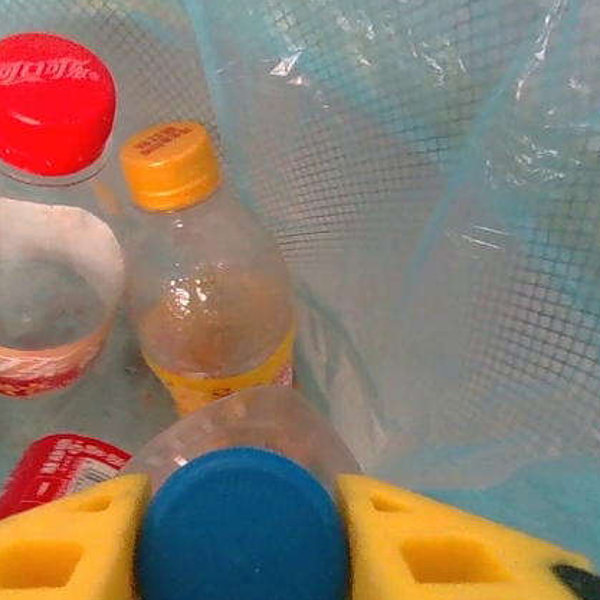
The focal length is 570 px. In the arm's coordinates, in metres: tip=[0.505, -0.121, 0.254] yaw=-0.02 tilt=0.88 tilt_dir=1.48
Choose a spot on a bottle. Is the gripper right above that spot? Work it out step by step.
Bottle: at (238, 558)
Where the gripper would land: (244, 504)
Error right in the picture ≈ -0.003 m
Error up in the picture ≈ -0.008 m
Picture right, in the arm's axes = (cos(yaw), sin(yaw)) = (cos(-0.02), sin(-0.02)) = (1.000, -0.020)
Picture up, in the arm's axes = (-sin(yaw), cos(yaw)) = (0.020, 1.000)
Move = error right * picture right + error up * picture up = -0.003 * (1.000, -0.020) + (-0.008) * (0.020, 1.000) = (-0.003, -0.008) m
Target = tip + move = (0.505, -0.121) + (-0.003, -0.008) = (0.502, -0.129) m
Length of the move = sqrt((-0.003)^2 + (-0.008)^2) = 0.009 m
Lined up (within 0.02 m)? 0.009 < 0.02, so yes
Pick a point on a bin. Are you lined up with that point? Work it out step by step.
Bin: at (471, 156)
Where the gripper would land: (244, 504)
Error right in the picture ≈ 0.054 m
Error up in the picture ≈ 0.077 m
Picture right, in the arm's axes = (cos(yaw), sin(yaw)) = (cos(-0.02), sin(-0.02)) = (1.000, -0.020)
Picture up, in the arm's axes = (-sin(yaw), cos(yaw)) = (0.020, 1.000)
Move = error right * picture right + error up * picture up = 0.054 * (1.000, -0.020) + 0.077 * (0.020, 1.000) = (0.056, 0.076) m
Target = tip + move = (0.505, -0.121) + (0.056, 0.076) = (0.561, -0.045) m
Length of the move = sqrt(0.056^2 + 0.076^2) = 0.094 m
Lined up (within 0.02 m)? 0.094 >= 0.02, so no
